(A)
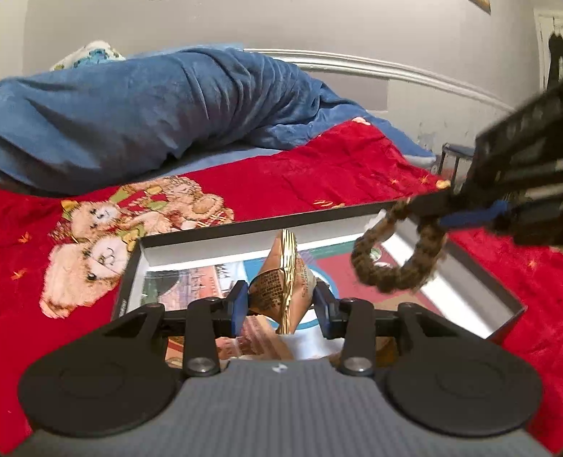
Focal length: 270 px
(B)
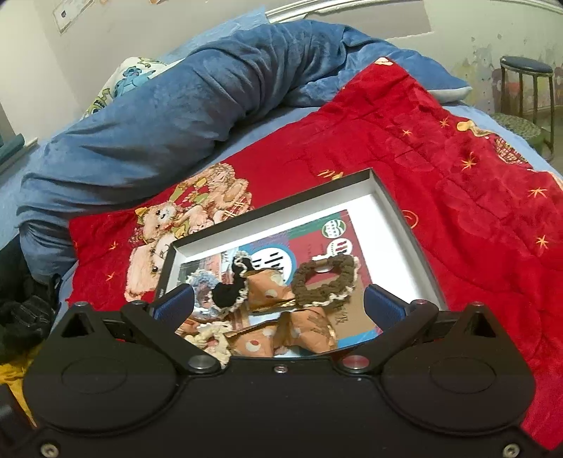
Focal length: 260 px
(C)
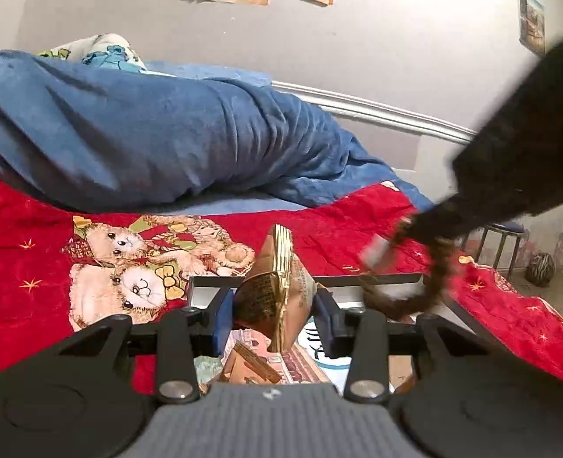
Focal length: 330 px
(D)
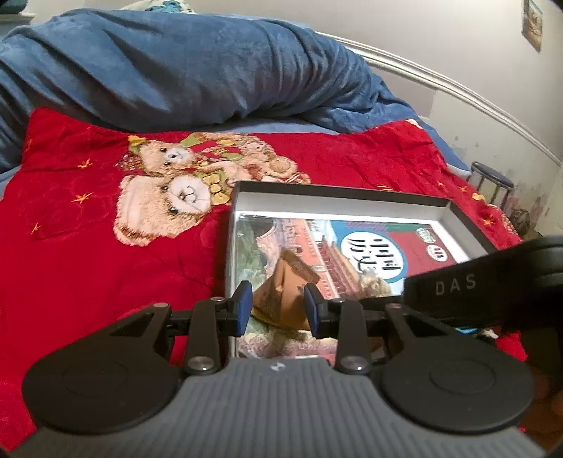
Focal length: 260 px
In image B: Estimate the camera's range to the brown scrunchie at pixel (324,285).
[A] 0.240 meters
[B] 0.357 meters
[A]
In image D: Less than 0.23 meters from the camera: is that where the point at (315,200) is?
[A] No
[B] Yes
[A]
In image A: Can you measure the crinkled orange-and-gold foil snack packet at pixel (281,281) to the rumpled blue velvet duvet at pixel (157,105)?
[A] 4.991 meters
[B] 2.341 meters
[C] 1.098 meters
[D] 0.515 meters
[D]
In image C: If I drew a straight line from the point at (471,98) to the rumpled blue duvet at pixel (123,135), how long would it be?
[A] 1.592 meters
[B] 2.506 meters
[A]
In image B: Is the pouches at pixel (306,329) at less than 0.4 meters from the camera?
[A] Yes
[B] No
[A]
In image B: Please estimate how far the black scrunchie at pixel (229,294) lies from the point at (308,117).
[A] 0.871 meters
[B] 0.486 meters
[B]
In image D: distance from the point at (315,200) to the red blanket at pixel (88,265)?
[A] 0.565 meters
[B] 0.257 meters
[B]
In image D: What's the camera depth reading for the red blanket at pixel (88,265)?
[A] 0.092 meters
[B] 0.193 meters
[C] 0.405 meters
[B]
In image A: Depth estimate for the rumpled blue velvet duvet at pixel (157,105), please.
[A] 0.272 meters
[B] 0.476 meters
[B]
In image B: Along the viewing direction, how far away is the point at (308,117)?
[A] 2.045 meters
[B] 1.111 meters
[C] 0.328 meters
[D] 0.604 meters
[D]
